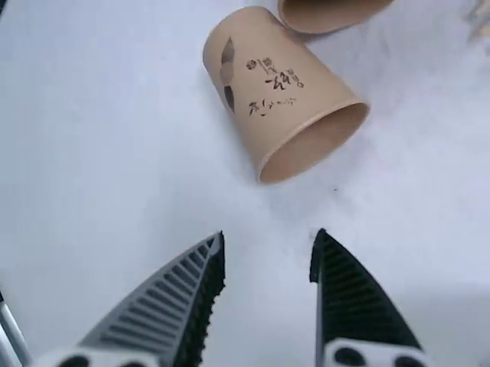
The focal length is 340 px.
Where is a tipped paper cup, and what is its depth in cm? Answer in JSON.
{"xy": [283, 96], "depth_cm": 17.0}
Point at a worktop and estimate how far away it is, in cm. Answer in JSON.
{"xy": [92, 153], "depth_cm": 34.4}
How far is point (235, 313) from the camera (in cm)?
28.1
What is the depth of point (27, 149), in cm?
39.9
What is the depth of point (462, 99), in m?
0.189
